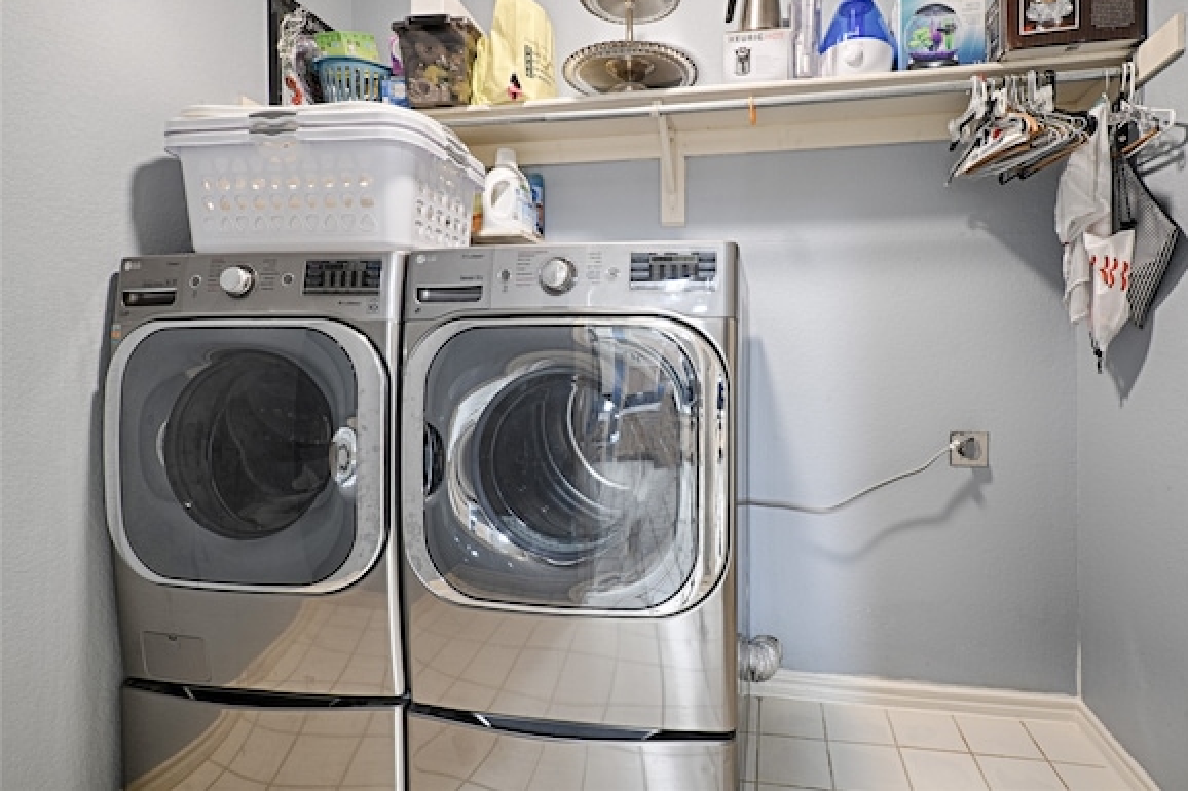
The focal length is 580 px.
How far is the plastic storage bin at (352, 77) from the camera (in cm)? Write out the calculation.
Endpoints: (314, 71), (391, 71)
True size ≈ 21.7 cm
Size in pixels = 391 − 314 = 77 px
Depth = focal length × true size ÷ size in pixels = 580 × 21.7 ÷ 77 = 163.5 cm
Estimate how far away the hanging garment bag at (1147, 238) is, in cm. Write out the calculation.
Endpoints: (1117, 150), (1143, 326)
True size ≈ 38.7 cm
Size in pixels = √((1143 − 1117)² + (326 − 150)²) = 178 px
Depth = focal length × true size ÷ size in pixels = 580 × 38.7 ÷ 178 = 126.1 cm
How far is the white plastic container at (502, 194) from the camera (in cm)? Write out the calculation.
Endpoints: (507, 147), (507, 241)
True size ≈ 27.3 cm
Size in pixels = 241 − 147 = 94 px
Depth = focal length × true size ÷ size in pixels = 580 × 27.3 ÷ 94 = 168.4 cm
